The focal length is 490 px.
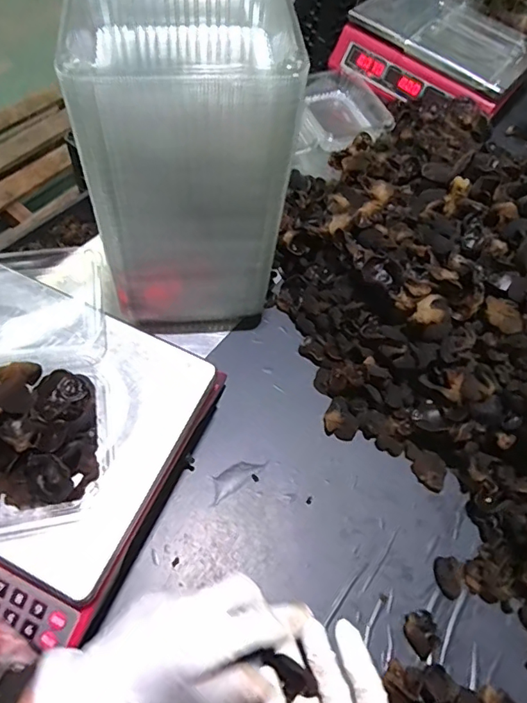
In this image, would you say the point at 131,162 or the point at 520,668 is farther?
the point at 520,668

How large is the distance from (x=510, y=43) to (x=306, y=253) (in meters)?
0.542

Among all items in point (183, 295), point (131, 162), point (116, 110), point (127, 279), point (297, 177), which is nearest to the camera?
point (116, 110)

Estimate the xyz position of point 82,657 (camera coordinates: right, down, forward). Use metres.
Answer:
(-0.113, 0.190, 0.316)

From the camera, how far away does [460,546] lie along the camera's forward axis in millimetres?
527

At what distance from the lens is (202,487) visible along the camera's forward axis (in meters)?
0.524

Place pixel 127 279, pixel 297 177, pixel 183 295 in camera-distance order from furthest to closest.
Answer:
pixel 297 177
pixel 183 295
pixel 127 279

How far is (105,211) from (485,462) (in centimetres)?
44.8

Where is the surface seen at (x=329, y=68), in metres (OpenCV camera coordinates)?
(0.119, -0.509, 0.852)

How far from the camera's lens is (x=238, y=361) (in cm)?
60.0

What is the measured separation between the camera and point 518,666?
0.482 meters

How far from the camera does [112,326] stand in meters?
0.475

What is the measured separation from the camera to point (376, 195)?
24.01 inches

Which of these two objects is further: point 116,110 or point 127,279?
point 127,279

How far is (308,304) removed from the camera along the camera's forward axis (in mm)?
604

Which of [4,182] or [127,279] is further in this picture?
[4,182]

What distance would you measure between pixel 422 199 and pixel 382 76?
36.1 cm

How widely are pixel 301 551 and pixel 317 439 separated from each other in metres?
0.117

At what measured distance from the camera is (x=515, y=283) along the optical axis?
0.481m

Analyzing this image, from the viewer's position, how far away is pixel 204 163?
0.383m

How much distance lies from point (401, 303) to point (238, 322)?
0.208m

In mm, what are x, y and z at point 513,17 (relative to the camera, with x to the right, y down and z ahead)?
(418, -558, 791)

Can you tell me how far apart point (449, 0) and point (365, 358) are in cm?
71.5
